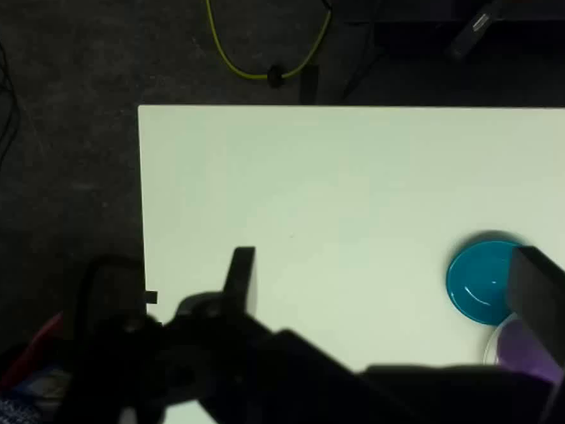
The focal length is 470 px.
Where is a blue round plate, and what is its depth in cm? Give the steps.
Pixel: (479, 268)
Edge pixels: (475, 321), (485, 241)
Apparent size = √((485 - 475)² + (321 - 241)²) = 81 px
Real size ≈ 9.2 cm
Depth = focal length · real size / apparent size = 470 · 9.2 / 81 = 53.4 cm
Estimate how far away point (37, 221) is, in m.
1.750
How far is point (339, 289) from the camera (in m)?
0.560
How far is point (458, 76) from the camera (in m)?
1.248
